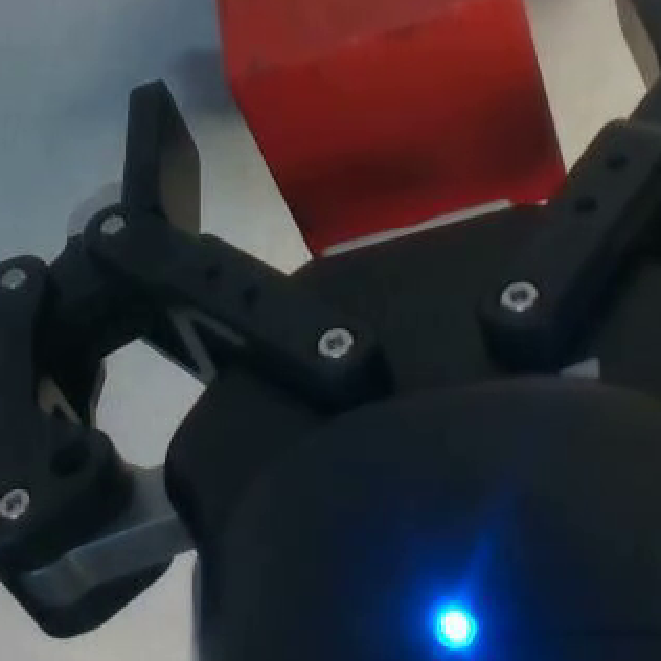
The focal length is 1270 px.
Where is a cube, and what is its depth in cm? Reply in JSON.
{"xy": [379, 28], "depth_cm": 20.3}
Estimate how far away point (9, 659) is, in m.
0.43
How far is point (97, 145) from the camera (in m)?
0.28
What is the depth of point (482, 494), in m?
0.11
